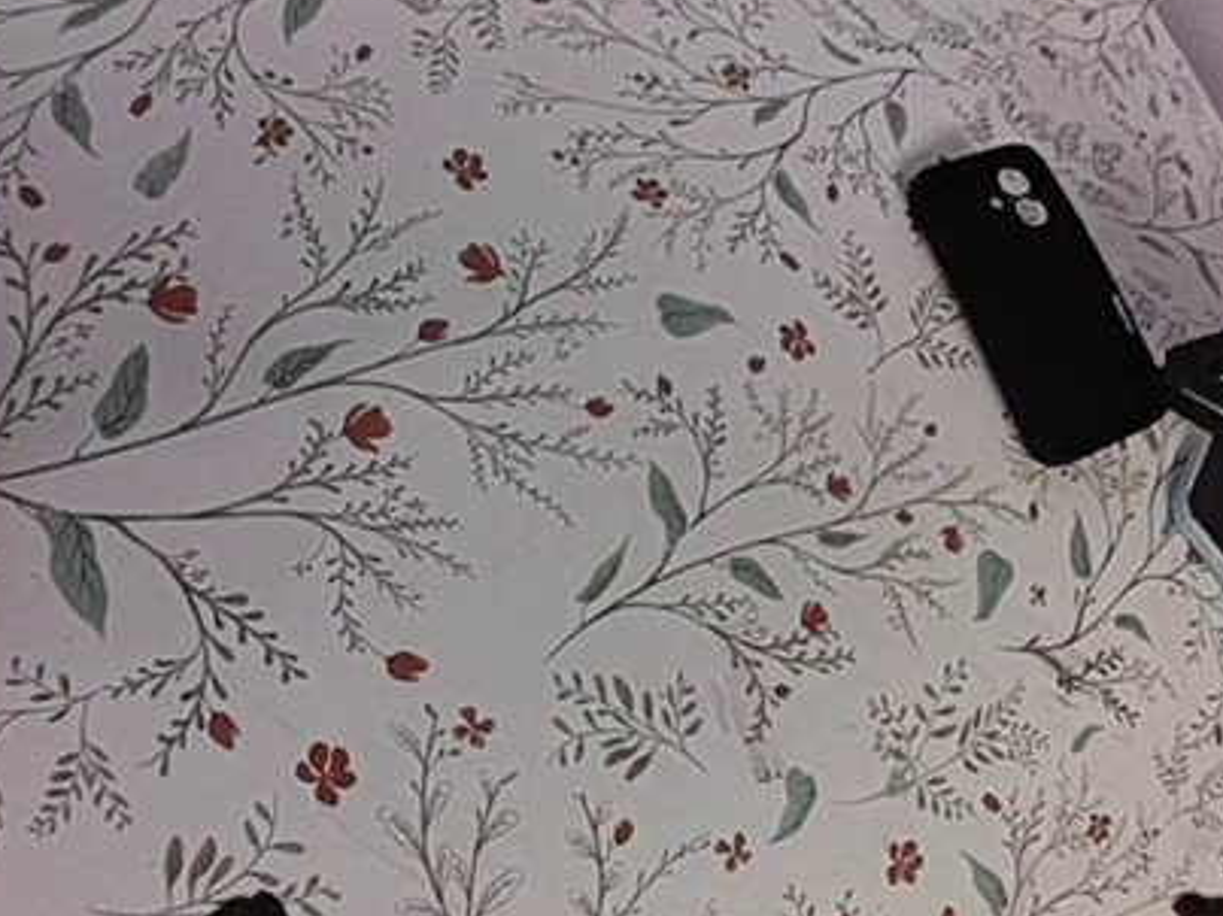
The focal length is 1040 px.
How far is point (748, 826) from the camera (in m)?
0.318
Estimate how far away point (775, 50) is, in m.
0.462
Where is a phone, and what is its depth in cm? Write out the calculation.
Position in the image: (1060, 347)
Edge pixels: (968, 156), (1109, 445)
Span in the image = √((1109 - 968)² + (445 - 156)²) = 322 px
Real span ≈ 15.3 cm
Depth = focal length × real span / span in the image = 1040 × 15.3 / 322 = 49.4 cm
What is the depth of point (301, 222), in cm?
31.7
